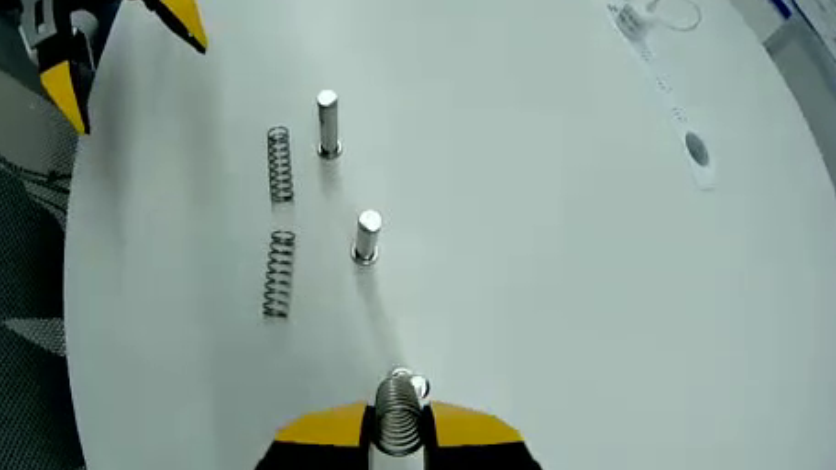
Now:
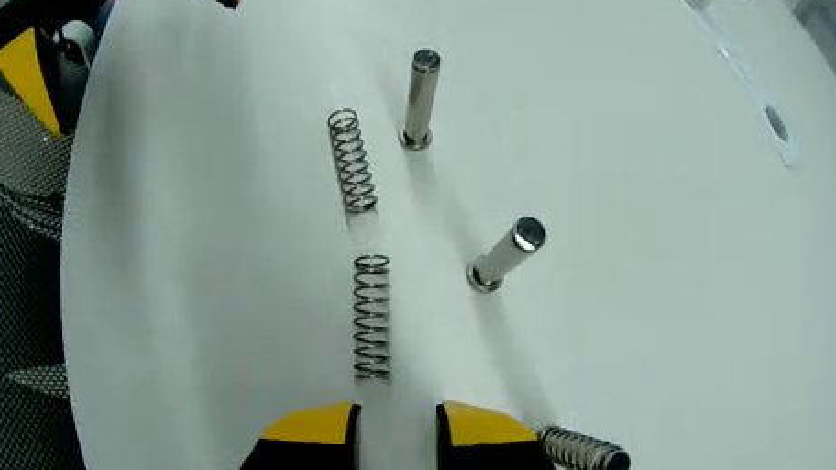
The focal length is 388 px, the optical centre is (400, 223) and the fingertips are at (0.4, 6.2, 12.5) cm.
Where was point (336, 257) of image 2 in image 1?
[261, 232]
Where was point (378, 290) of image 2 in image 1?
[285, 256]
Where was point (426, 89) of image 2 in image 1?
[330, 118]
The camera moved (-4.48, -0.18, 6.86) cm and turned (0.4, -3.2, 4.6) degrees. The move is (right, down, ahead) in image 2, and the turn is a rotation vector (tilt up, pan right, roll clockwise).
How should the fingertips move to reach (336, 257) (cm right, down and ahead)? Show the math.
Match in image 1: (261, 232)
Lens distortion: too large to triangulate
Estimated depth ~ 17.1 cm
Right of the camera = (x - centre x) * depth / focal length = (336 - 400) * 17.1 / 388 = -2.8 cm
Down from the camera = (y - centre y) * depth / focal length = (257 - 223) * 17.1 / 388 = 1.5 cm
From the fingertips = (right, down, depth) - fingertips = (-2.8, 1.5, 17.1) - (0.4, 6.2, 12.5) = (-3.2, -4.7, 4.6) cm
Between the fingers? no
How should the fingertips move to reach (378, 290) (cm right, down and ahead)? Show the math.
Match in image 1: (285, 256)
Lens distortion: small
Without the rotation = (285, 256) rotated by (-0.4, 3.2, -4.6) degrees = (311, 266)
Shift in x = 311 - 378 = -67 px
Pixels from centre = 311 - 400 = -89 px
Depth = (focal length * move right - pixels from centre * move ahead) / shift = (388 * (-4.48) - (-89) * 6.86) / (-67) = (-1738.24 - (-610.54)) / (-67) = -1127.7 / (-67) = 16.8 cm
Right of the camera = (x - centre x) * depth / focal length = (378 - 400) * 16.8 / 388 = -1.0 cm
Down from the camera = (y - centre y) * depth / focal length = (290 - 223) * 16.8 / 388 = 2.9 cm
From the fingertips = (right, down, depth) - fingertips = (-1.0, 2.9, 16.8) - (0.4, 6.2, 12.5) = (-1.4, -3.3, 4.3) cm
Between the fingers? no
